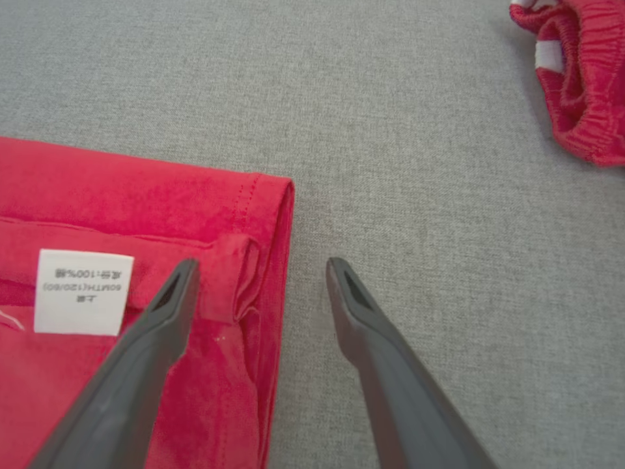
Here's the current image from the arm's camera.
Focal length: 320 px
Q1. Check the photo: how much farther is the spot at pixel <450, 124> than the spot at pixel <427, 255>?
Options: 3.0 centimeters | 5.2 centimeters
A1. 3.0 centimeters

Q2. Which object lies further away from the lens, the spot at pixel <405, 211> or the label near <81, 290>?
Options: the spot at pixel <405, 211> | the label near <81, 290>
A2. the spot at pixel <405, 211>

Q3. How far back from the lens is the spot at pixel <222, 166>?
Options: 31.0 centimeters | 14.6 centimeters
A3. 14.6 centimeters

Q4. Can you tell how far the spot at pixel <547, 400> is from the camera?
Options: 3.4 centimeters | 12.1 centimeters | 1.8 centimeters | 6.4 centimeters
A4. 12.1 centimeters

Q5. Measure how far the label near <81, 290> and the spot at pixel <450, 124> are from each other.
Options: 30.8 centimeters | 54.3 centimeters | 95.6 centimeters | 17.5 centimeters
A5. 17.5 centimeters

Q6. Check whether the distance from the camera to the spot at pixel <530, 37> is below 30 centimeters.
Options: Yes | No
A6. Yes

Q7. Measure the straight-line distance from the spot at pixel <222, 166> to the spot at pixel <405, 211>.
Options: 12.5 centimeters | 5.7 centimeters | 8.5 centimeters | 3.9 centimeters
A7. 8.5 centimeters

